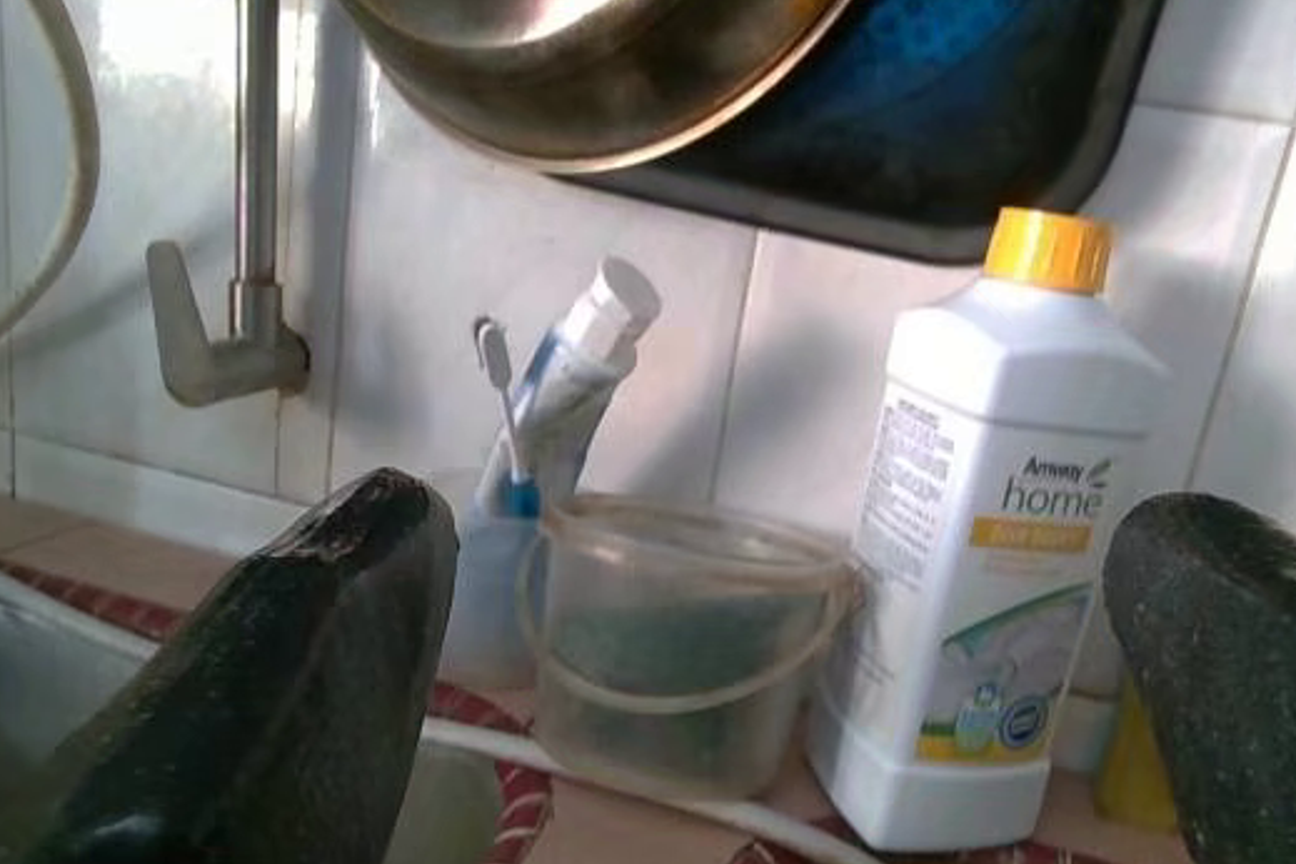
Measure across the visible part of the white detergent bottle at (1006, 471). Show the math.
Actual span: about 22.7 cm
Endpoints: (927, 851), (1059, 218)
Span in pixels = sqrt((1059 - 927)^2 + (851 - 218)^2) = 647 px
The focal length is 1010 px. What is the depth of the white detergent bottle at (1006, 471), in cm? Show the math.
Distance = focal length * actual span / span in pixels = 1010 * 22.7 / 647 = 35.4 cm
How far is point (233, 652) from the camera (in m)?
0.065
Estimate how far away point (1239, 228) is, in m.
0.384
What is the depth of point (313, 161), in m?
0.463
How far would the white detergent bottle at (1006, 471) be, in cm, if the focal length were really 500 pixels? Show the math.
Distance = focal length * actual span / span in pixels = 500 * 22.7 / 647 = 17.5 cm
